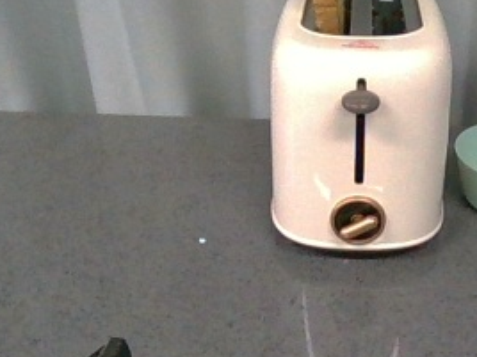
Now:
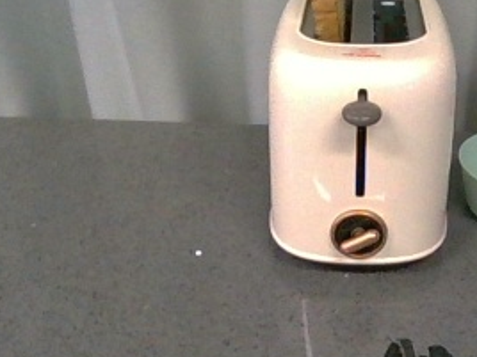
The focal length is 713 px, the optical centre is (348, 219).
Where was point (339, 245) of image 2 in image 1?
[338, 231]
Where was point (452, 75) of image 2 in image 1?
[449, 67]
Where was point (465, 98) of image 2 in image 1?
[461, 90]
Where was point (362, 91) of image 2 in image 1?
[360, 80]
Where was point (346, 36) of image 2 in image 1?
[345, 29]
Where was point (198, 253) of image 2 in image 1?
[202, 240]
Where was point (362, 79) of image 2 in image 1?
[361, 69]
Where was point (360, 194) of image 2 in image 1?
[359, 181]
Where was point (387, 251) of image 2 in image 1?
[385, 237]
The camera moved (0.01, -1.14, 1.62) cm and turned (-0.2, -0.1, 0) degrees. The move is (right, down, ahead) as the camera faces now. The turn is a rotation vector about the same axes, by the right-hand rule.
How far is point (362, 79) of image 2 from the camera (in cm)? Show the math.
Match in image 1: (361, 69)
Lens distortion: small
Without the rotation = (361, 69) rotated by (0.2, 0.1, 0) degrees = (362, 66)
Disparity in y = 66 - 79 = -13 px
Pixels from centre = 66 - 219 = -153 px
Depth = (focal length × move down - pixels from centre × move ahead) / disparity = (713 × (-1.14) - (-153) × 1.62) / (-13) = (-812.82 - (-247.86)) / (-13) = -564.96 / (-13) = 43.5 cm
